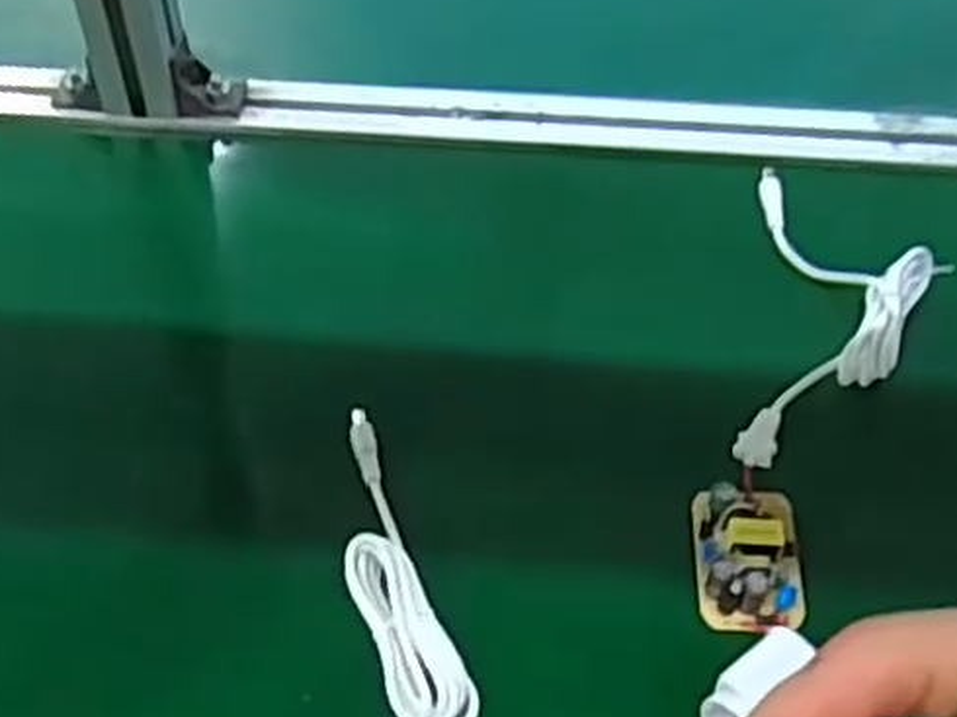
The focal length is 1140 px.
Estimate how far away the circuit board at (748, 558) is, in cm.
42.6
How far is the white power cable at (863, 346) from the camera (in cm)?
49.9
